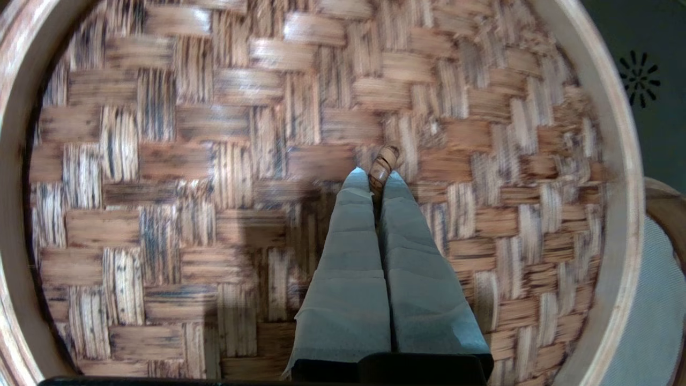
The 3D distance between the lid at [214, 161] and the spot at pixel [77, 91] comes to 2.1 inches.
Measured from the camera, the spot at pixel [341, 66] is 5.5 inches away.
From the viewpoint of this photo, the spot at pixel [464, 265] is 6.0 inches away.
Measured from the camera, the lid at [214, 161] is 5.2 inches away.
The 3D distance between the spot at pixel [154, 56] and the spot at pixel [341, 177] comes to 3.2 inches.
